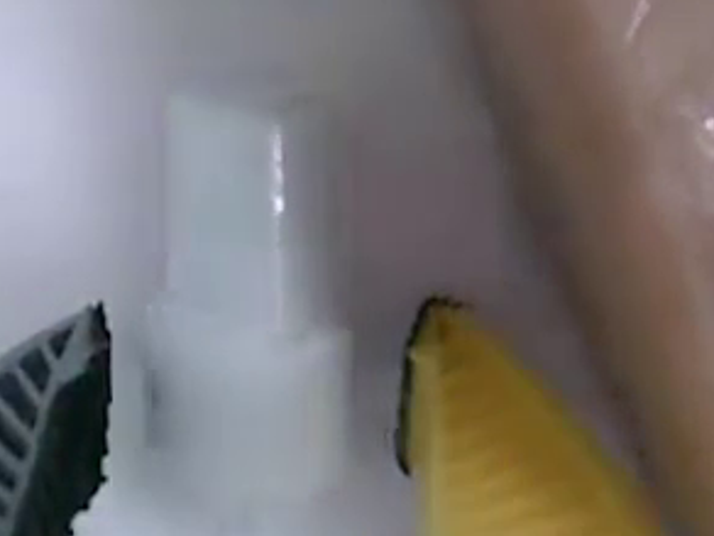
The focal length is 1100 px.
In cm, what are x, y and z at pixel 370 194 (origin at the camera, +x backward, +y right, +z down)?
(-13.0, 0.2, -0.9)

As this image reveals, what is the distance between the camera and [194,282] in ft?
0.377

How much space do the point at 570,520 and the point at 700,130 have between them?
0.150ft

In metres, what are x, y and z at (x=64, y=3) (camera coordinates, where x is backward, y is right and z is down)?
(-0.121, -0.033, -0.030)

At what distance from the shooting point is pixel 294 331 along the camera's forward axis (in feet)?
0.378

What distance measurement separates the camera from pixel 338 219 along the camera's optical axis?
0.427ft

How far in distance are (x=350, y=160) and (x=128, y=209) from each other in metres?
0.027

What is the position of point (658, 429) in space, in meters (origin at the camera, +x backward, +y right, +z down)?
(-0.137, 0.034, 0.018)

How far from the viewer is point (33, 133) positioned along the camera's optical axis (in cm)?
12.6

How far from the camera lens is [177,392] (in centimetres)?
11.9

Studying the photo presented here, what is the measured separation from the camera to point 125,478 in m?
0.141

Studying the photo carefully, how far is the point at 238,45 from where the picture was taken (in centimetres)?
12.3

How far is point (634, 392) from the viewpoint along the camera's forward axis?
13.7 centimetres

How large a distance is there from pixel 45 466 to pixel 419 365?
0.039 metres

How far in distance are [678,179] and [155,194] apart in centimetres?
5.7

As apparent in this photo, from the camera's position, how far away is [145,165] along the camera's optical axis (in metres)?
0.127

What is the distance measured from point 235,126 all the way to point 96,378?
0.031m

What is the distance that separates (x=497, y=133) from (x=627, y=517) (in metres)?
0.047
